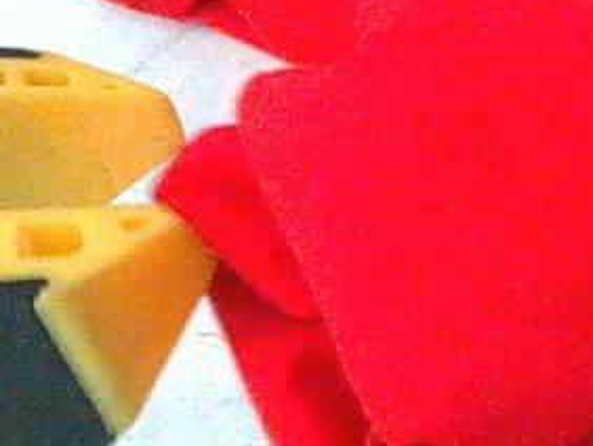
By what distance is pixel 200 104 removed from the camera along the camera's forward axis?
296 millimetres

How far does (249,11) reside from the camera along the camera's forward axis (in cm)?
24.0

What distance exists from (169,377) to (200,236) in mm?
158

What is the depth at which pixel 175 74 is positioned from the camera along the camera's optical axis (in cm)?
30.7

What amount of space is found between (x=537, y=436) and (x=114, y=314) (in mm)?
80

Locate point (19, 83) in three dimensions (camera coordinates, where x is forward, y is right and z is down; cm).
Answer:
(19.6, -6.1, -3.2)

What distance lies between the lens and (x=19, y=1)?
0.397 metres

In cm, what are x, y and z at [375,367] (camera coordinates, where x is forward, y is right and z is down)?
(9.1, 0.9, 1.6)

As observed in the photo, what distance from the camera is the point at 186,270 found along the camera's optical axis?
6.17 inches

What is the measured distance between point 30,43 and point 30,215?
262 millimetres

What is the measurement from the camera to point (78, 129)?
0.651 feet

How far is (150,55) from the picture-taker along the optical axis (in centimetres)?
31.9

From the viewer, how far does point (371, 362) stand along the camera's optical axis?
0.301ft

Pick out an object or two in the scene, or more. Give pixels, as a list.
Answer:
- t-shirt (501, 203)

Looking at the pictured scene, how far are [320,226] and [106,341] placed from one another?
0.053 meters
